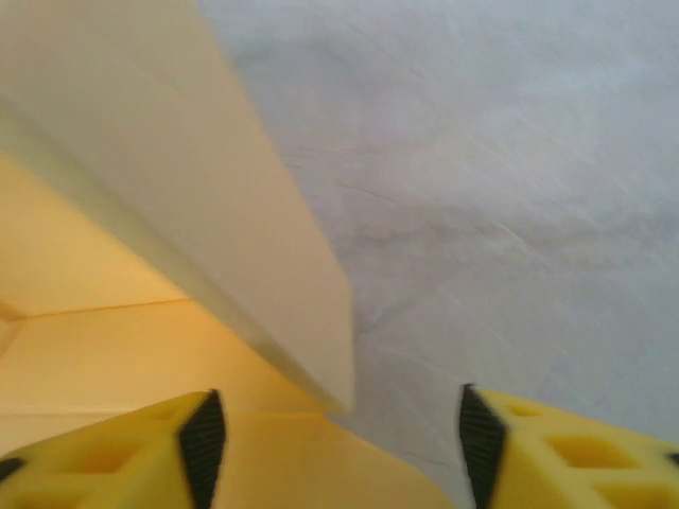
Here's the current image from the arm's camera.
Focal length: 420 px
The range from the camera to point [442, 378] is 0.146 metres.
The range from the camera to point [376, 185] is 0.172 metres.
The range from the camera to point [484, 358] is 0.147 metres.
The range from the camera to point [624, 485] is 0.055 metres.
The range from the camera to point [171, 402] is 0.083 metres.
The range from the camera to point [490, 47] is 0.186 metres.
